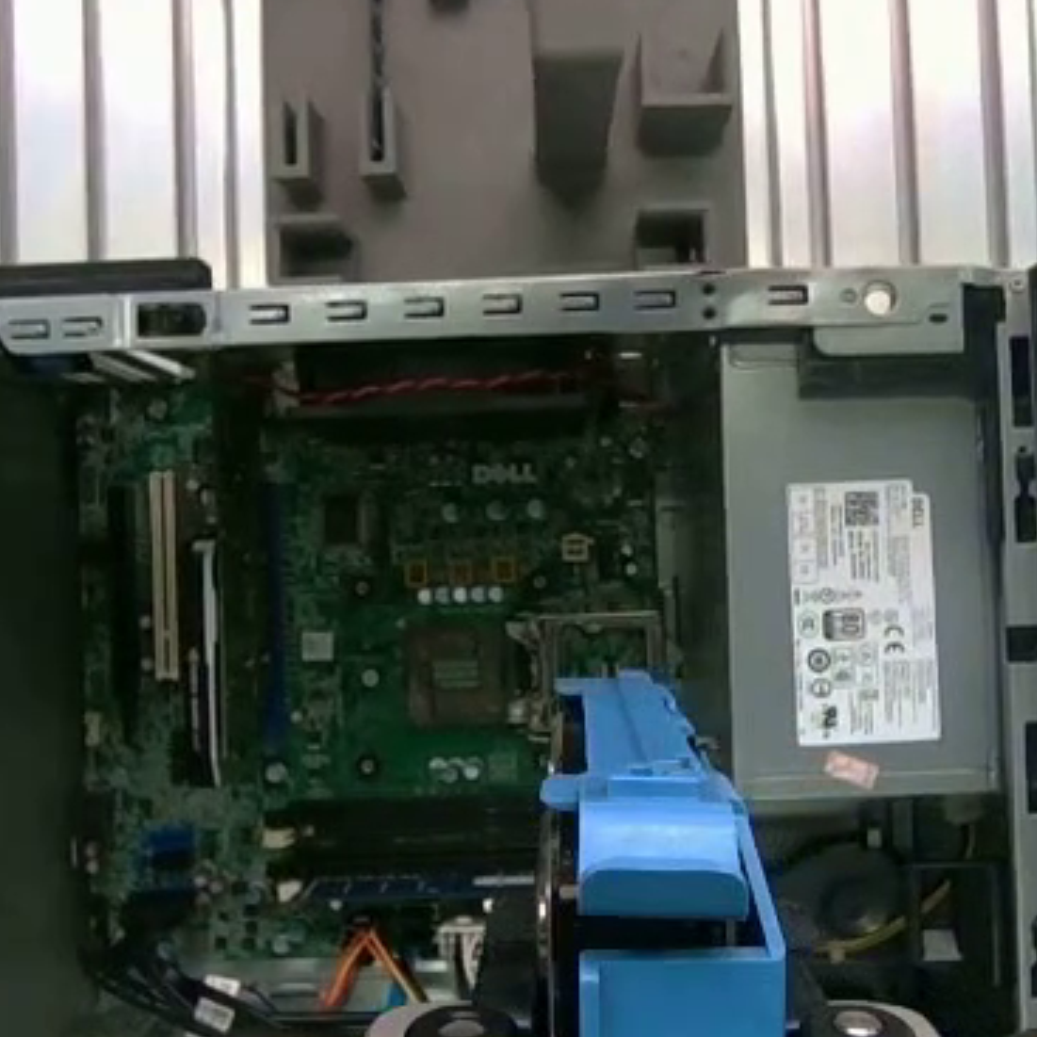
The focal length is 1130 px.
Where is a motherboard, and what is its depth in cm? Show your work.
Location: (343, 600)
Endpoints: (84, 669), (666, 665)
Size in the image = sqrt((666 - 84)^2 + (669 - 665)^2) = 582 px
True size ≈ 24.3 cm
Distance from the camera = focal length * true size / size in the image = 1130 * 24.3 / 582 = 47.2 cm
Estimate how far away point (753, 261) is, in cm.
49.7
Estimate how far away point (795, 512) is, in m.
0.333
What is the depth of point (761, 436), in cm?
33.4
